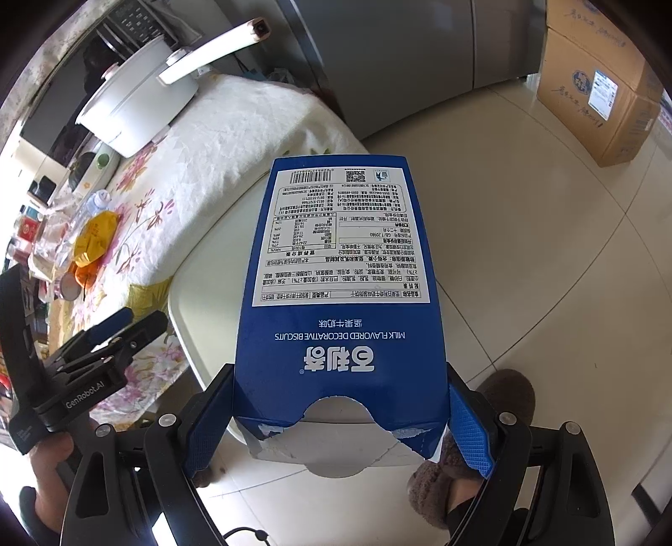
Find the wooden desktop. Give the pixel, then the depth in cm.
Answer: The camera can't see the wooden desktop from here.
Where in the image can you see the biscuit box?
Answer: column 340, row 294
From this vantage point, how far off is the surface at column 248, row 465, in cm? Answer in a sentence.
Answer: The camera is separated from the surface at column 248, row 465 by 44.7 cm.
